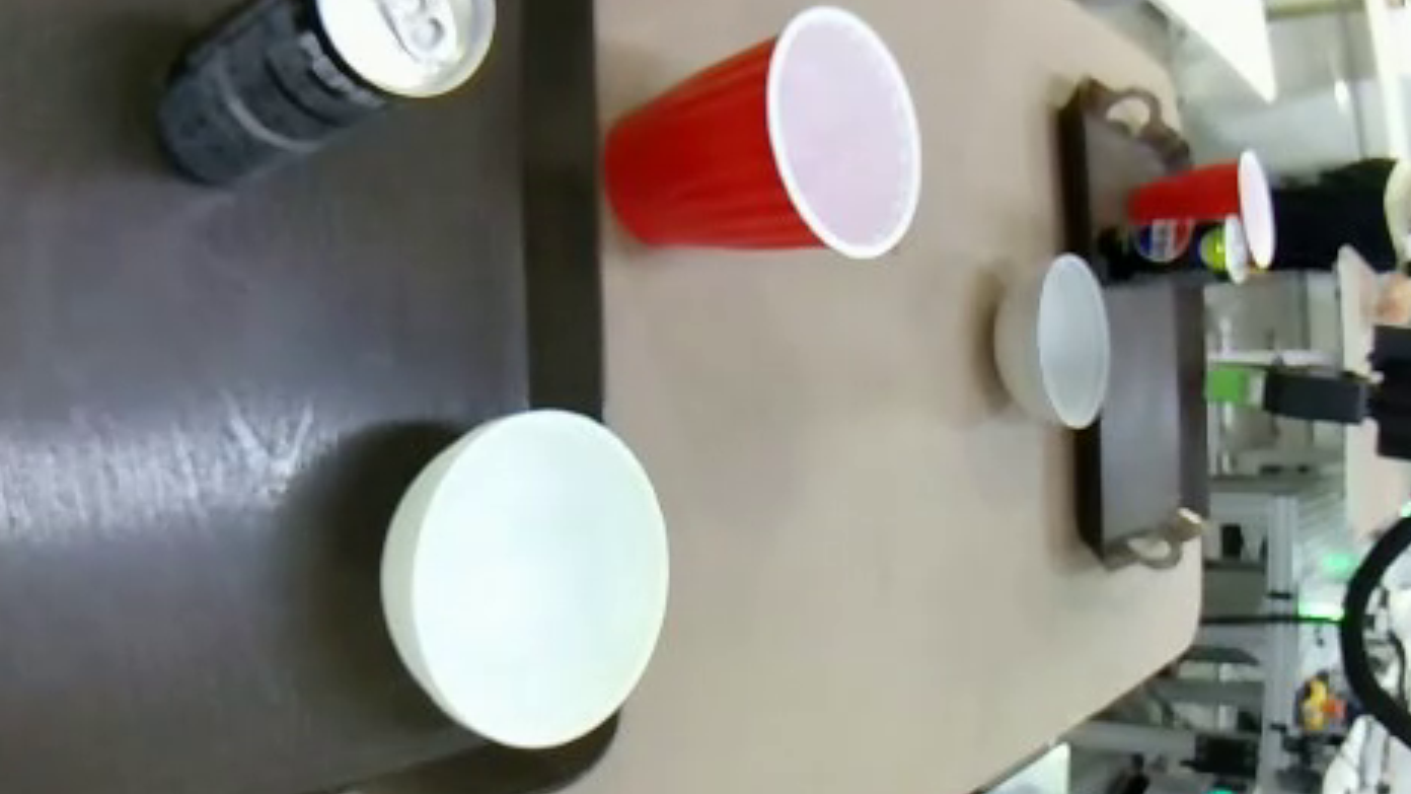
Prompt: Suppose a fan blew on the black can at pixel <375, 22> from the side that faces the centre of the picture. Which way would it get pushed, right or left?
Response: Left

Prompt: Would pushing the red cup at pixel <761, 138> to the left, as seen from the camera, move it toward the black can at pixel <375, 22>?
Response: Yes

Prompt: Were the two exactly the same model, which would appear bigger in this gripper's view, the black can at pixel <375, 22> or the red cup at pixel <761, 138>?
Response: The black can

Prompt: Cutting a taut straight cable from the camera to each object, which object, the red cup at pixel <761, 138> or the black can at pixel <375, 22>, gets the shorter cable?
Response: The black can

